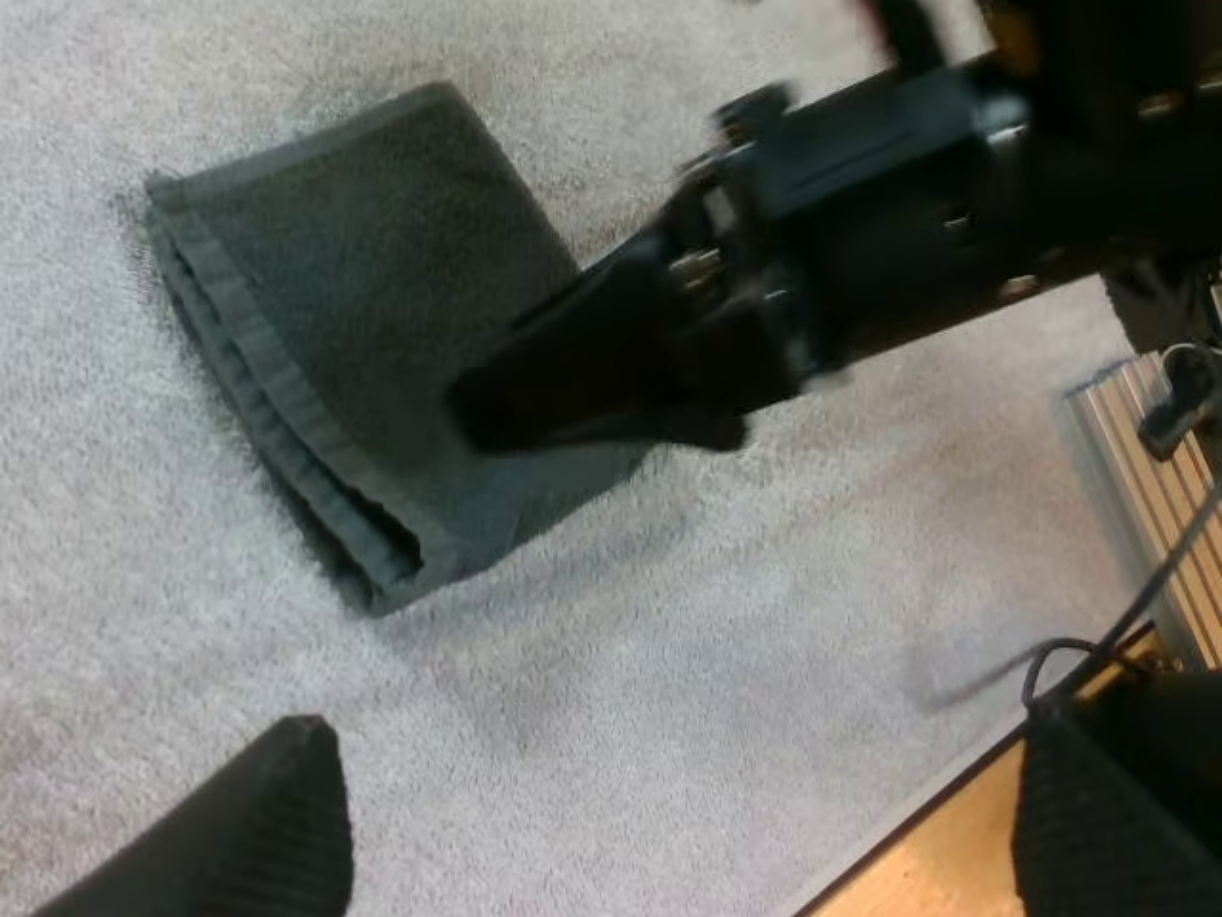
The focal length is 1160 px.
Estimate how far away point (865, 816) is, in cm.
46.8
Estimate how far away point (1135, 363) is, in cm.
63.0
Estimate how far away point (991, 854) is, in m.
0.495
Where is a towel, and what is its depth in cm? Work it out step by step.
Pixel: (365, 287)
Edge pixels: (293, 141), (520, 542)
Apparent size = sqrt((520 - 293)^2 + (542 - 141)^2) = 461 px
Real size: about 15.5 cm
Distance from the camera = focal length * real size / apparent size = 1160 * 15.5 / 461 = 39.0 cm
